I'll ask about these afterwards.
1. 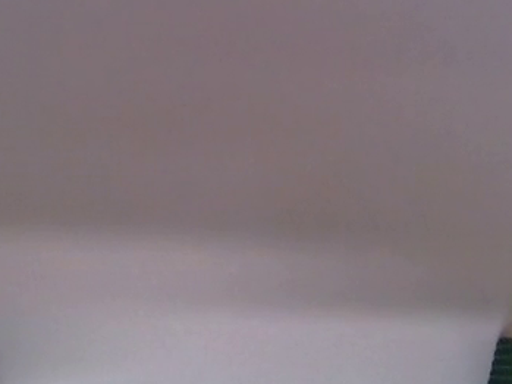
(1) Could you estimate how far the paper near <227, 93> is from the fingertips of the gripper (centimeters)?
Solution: 4.7cm
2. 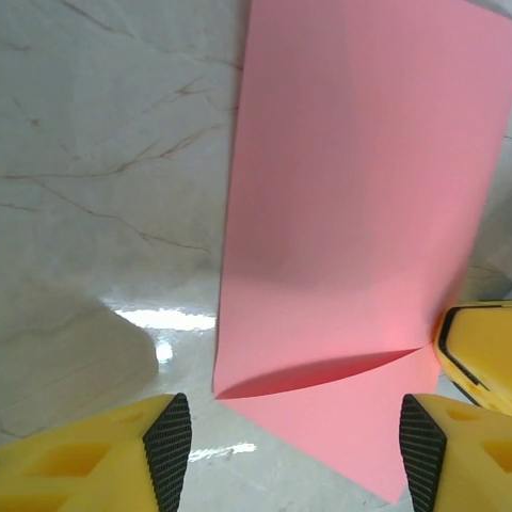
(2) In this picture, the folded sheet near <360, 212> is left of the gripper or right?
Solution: right
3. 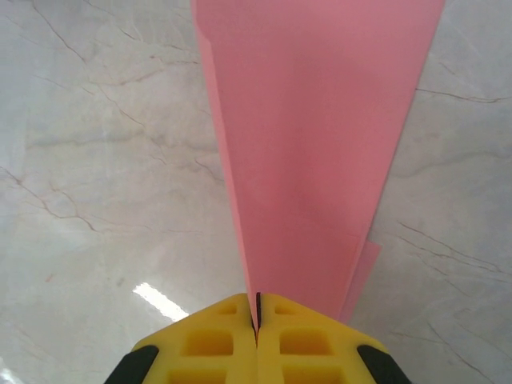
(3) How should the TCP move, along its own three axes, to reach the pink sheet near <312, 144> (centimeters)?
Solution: right 2.1cm; up 3.7cm; forward 4.6cm
